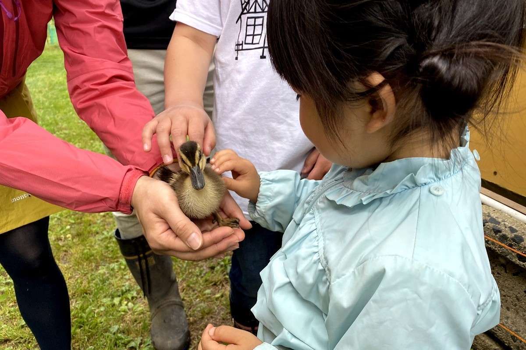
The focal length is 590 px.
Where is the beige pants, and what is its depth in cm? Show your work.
Position in the image: (157, 98)
Opposite edges: (126, 238), (165, 51)
Span in pixels = sqrt((165 - 126)**2 + (238 - 51)**2) = 191 px
Actual span ~ 38.2 cm
Distance = focal length * actual span / span in pixels = 590 * 38.2 / 191 = 118.0 cm
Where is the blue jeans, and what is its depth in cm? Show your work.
Position in the image: (250, 271)
Opposite edges: (237, 321), (261, 227)
Span in pixels = sqrt((261 - 237)**2 + (321 - 227)**2) = 97 px
Actual span ~ 17.5 cm
Distance = focal length * actual span / span in pixels = 590 * 17.5 / 97 = 106.4 cm
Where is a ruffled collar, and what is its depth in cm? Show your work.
Position in the image: (399, 176)
Opposite edges: (326, 196), (472, 154)
Span in pixels = sqrt((472 - 326)**2 + (196 - 154)**2) = 152 px
Actual span ~ 16.3 cm
Distance = focal length * actual span / span in pixels = 590 * 16.3 / 152 = 63.3 cm
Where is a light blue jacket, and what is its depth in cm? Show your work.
Position in the image: (378, 257)
Opposite edges: (262, 271), (483, 244)
Span in pixels = sqrt((483 - 262)**2 + (271 - 244)**2) = 223 px
Actual span ~ 23.1 cm
Distance = focal length * actual span / span in pixels = 590 * 23.1 / 223 = 61.1 cm
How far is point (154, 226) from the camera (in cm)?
78.8
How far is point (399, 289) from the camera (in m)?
0.564
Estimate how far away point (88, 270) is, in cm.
146.1
